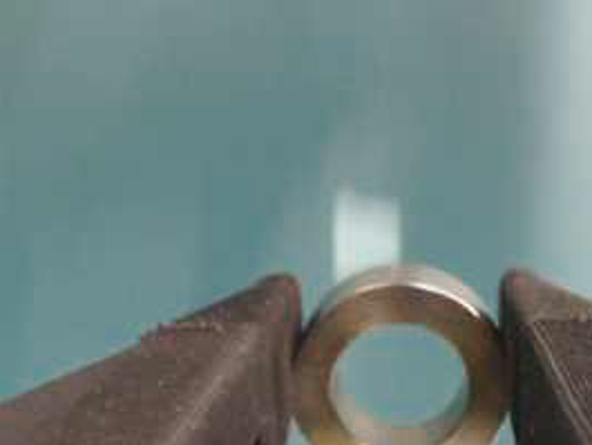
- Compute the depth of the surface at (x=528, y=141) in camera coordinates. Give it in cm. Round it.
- 26 centimeters or so.
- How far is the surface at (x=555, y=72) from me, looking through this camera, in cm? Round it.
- Depth: 26 centimeters.
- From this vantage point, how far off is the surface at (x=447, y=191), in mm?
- It's about 256 millimeters away.
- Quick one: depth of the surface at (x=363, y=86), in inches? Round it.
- Roughly 10 inches.
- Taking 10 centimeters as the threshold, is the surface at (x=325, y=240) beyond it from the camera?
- Yes
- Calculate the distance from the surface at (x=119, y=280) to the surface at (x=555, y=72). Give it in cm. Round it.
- About 9 centimeters apart.
